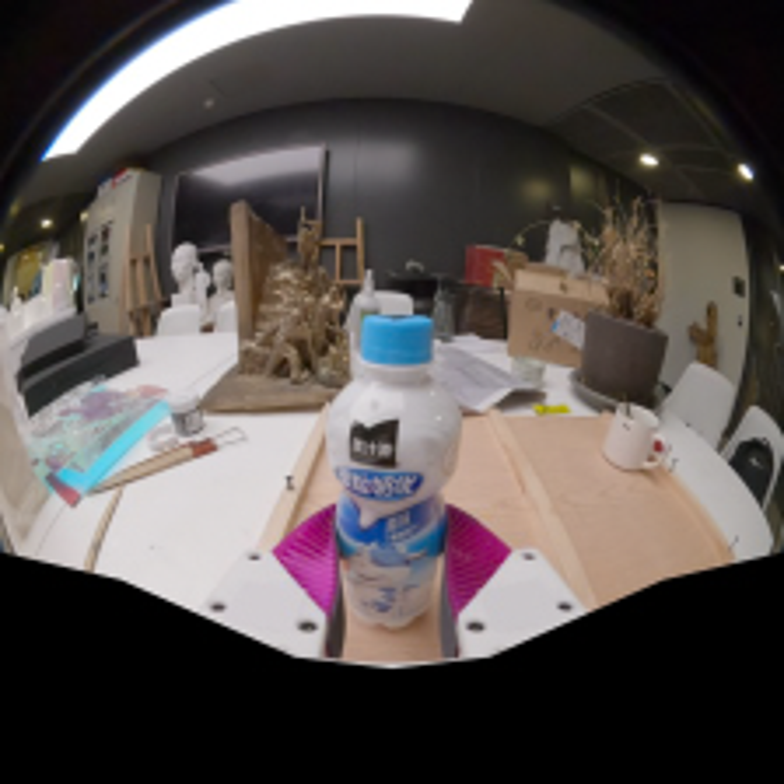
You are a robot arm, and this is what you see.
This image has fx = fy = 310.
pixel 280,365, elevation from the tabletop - 2.0 inches
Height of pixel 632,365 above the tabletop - 4.6 inches
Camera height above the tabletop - 9.5 inches
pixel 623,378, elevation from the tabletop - 3.3 inches
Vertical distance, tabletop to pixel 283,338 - 4.4 inches
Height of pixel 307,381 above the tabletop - 1.6 inches
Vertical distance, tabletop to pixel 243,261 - 10.3 inches
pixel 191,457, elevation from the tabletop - 0.0 inches
